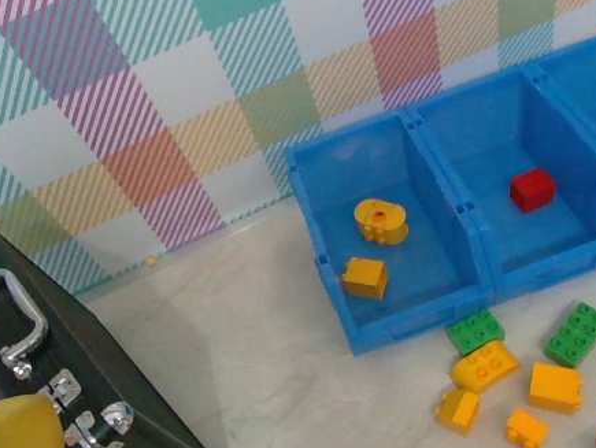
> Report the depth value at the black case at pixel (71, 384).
38.6 cm
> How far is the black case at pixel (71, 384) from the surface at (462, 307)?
35.3 cm
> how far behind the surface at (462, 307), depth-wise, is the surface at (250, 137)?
15.6 cm
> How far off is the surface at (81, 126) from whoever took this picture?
59.9 cm
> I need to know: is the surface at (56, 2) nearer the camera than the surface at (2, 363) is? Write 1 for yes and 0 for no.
0
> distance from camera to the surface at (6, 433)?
8.1 cm
